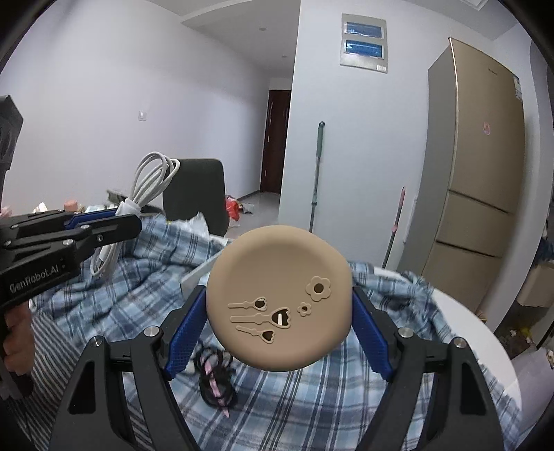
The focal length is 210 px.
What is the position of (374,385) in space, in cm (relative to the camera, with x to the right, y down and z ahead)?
(13.1, 20.6, 20.7)

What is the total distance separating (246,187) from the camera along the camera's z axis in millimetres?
3806

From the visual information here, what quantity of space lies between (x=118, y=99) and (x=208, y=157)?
1.53 meters

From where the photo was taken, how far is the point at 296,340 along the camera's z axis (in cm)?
9.6

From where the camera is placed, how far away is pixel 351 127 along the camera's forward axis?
1199 millimetres

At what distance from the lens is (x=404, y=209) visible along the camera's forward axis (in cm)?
124.4

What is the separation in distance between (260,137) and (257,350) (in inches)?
167.26

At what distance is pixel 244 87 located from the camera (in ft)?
9.23

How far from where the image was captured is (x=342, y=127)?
1218 mm

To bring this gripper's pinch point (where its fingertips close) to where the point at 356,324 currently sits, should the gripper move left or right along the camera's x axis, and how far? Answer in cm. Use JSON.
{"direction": "right", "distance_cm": 4.0}

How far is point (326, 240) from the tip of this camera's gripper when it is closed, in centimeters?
141.7

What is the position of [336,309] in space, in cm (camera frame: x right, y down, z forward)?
(3.0, 3.9, 9.9)

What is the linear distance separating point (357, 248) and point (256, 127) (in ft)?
10.19

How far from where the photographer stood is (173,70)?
1500 mm

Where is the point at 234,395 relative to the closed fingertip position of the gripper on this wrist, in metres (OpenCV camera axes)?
(-0.048, 0.152, 0.060)

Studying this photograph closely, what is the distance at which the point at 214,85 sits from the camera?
2.17 meters

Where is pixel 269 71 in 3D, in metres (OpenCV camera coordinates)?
(-0.120, -3.009, 3.185)

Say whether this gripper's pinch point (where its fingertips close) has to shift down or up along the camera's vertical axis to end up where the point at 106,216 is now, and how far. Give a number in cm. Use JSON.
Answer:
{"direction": "up", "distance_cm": 4.9}

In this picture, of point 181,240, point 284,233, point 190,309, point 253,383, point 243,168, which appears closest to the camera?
point 190,309

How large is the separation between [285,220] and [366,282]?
117.8 centimetres

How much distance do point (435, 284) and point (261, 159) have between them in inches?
153.01

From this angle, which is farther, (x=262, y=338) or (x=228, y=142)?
(x=228, y=142)

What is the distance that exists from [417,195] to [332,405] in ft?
4.60

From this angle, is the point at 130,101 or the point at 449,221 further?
the point at 130,101

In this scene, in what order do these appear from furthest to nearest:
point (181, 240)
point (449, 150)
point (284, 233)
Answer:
point (449, 150), point (181, 240), point (284, 233)

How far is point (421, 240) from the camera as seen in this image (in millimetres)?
1012
